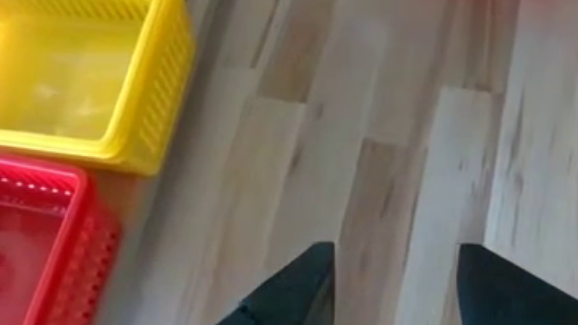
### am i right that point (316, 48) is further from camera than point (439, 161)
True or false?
true

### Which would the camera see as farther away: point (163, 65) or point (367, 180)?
point (367, 180)

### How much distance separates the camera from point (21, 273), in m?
about 0.338 meters

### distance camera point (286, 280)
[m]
about 0.084 meters

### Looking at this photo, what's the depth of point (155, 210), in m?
about 0.356 meters

